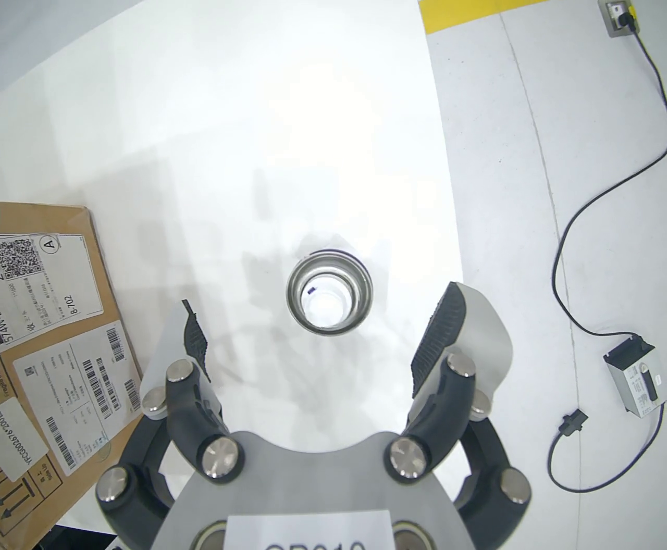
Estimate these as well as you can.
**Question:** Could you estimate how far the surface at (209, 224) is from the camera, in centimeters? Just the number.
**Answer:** 22.3

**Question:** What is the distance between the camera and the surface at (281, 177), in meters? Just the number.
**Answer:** 0.208

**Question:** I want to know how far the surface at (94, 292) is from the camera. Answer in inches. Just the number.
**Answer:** 8.9

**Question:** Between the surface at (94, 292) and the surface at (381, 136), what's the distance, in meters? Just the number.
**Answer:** 0.284

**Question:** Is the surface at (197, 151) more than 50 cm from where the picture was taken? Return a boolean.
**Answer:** false

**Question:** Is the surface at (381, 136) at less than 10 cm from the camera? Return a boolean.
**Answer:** false

